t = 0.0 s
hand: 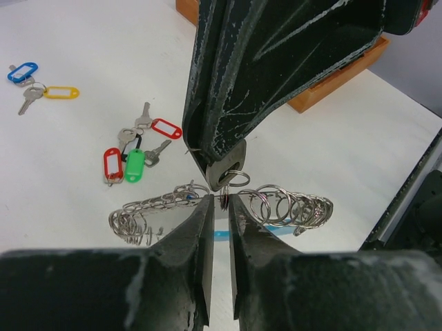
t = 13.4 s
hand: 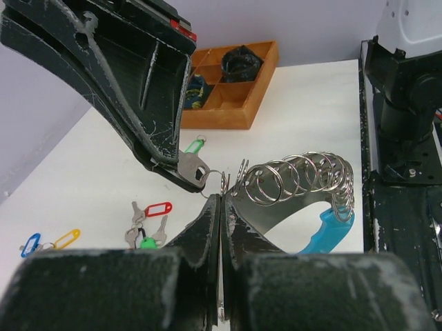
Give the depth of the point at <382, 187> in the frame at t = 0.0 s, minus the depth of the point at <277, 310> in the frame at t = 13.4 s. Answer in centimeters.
37.3 centimeters
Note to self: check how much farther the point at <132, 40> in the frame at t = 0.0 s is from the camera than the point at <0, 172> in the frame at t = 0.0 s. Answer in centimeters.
16.1 centimeters
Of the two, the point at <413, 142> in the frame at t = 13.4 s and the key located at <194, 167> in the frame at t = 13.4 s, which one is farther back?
the point at <413, 142> in the frame at t = 13.4 s
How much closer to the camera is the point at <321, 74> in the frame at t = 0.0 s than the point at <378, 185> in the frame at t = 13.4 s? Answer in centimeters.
26.1 centimeters
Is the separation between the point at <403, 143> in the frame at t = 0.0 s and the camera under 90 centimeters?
yes
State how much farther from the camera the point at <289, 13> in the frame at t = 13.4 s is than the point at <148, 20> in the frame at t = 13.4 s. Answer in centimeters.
44.5 centimeters
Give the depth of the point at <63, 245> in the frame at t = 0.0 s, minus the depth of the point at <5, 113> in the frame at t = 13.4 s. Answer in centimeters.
-31.2 centimeters
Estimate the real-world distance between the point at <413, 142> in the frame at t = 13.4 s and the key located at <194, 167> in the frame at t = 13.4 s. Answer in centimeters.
34.7 centimeters
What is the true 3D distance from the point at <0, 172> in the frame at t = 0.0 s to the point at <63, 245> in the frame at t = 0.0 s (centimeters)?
12.9 centimeters
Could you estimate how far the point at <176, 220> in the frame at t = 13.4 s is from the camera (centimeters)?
41.9 centimeters
